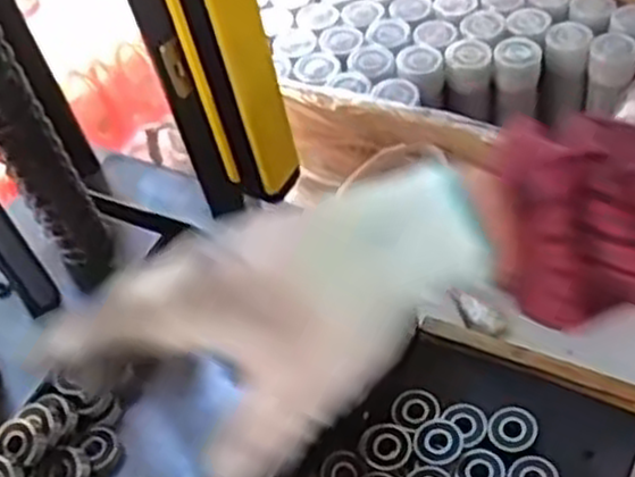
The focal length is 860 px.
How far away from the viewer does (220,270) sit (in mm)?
337

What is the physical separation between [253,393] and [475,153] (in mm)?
314

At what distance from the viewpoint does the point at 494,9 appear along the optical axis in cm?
68.6

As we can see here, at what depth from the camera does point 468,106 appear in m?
0.668

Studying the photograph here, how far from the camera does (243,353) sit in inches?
13.23

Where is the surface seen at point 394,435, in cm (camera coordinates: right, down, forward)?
(4.9, 12.5, 53.7)

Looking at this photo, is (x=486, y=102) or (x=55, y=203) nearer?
(x=55, y=203)

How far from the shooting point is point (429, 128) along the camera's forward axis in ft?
1.978

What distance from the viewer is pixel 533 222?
0.316 meters

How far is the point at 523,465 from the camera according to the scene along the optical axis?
1.698ft

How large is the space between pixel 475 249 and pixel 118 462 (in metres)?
0.247

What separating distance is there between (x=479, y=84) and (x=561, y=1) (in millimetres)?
97

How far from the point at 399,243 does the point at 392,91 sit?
323mm

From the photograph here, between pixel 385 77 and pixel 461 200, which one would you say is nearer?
pixel 461 200

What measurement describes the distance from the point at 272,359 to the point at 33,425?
184 millimetres

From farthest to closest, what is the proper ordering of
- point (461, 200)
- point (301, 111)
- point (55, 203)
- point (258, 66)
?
1. point (301, 111)
2. point (55, 203)
3. point (258, 66)
4. point (461, 200)

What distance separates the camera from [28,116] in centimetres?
45.7

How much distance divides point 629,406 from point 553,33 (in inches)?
11.60

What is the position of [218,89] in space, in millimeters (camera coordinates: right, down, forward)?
(-47, -72, 433)

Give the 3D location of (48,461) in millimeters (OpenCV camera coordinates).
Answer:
(-136, 114, 450)

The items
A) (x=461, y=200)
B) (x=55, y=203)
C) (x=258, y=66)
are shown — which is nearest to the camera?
(x=461, y=200)

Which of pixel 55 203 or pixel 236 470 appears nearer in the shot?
pixel 236 470

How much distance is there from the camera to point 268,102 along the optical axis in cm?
43.7
